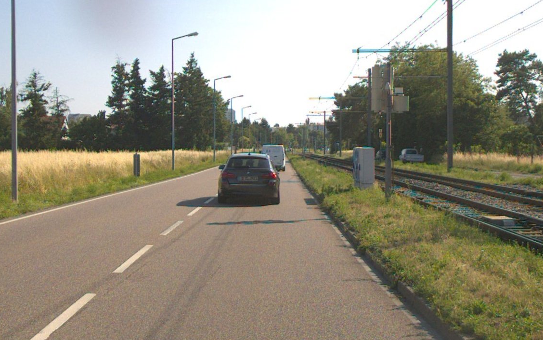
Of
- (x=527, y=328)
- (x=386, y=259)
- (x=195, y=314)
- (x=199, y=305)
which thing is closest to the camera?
(x=527, y=328)

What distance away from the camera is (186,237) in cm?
1439

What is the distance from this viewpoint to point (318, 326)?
716cm

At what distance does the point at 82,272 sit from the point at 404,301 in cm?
416

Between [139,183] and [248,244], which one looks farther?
[139,183]

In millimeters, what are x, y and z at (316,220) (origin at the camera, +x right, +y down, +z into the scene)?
(1070, 1132, 18311)

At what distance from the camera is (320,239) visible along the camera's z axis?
14.3 metres

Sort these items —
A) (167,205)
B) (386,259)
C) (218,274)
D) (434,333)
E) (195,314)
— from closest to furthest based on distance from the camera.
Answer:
(434,333) → (195,314) → (218,274) → (386,259) → (167,205)

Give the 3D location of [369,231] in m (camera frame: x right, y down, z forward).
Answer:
(1.70, 1.01, 13.59)

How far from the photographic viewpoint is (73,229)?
15469mm

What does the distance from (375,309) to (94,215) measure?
1213 centimetres

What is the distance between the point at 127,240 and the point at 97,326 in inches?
265

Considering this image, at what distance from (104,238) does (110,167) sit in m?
23.0

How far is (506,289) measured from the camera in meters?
7.54

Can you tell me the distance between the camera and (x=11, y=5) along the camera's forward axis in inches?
788

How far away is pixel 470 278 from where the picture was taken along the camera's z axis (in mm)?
8219

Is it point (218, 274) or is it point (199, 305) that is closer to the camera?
point (199, 305)

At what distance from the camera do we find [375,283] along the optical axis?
957 cm

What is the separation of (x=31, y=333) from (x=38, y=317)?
25.9 inches

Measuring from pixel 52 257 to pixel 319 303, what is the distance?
4.91 meters

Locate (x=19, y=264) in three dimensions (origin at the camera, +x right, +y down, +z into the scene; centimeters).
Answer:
(-345, 123, 1061)

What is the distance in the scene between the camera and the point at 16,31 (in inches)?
794

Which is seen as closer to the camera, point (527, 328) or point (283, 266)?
point (527, 328)
